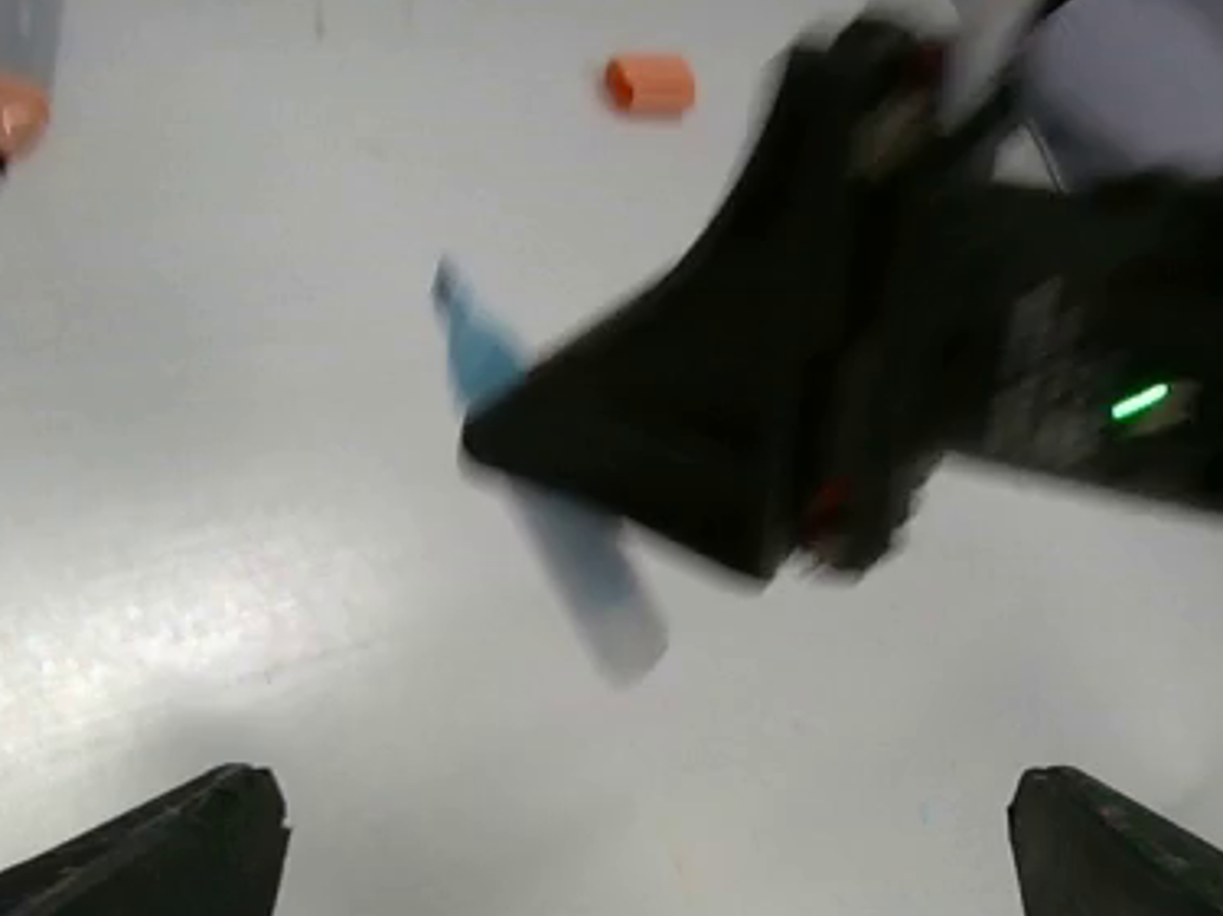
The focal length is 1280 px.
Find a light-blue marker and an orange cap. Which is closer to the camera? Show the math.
Light-blue marker: at (591, 568), depth ≈ 29.7 cm
Orange cap: at (650, 86), depth ≈ 54.4 cm
Compare the depths: 29.7 < 54.4
Closer to the camera: light-blue marker
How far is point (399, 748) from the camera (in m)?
0.38
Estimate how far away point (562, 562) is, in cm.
29.7
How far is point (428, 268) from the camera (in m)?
0.45
